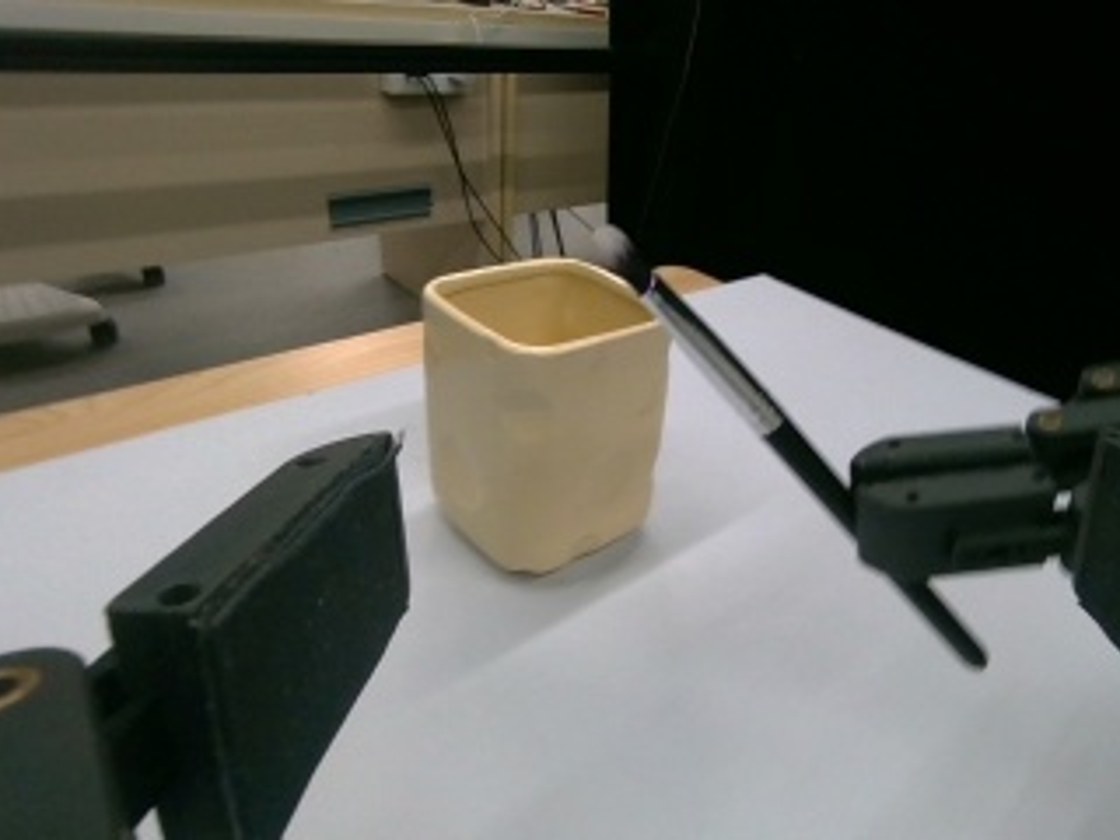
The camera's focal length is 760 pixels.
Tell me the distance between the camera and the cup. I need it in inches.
11.0 inches
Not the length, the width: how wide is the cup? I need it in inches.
3.8 inches
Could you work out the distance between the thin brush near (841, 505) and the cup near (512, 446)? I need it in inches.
5.6 inches
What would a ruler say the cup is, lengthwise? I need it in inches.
5.4 inches
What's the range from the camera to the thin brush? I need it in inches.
6.8 inches
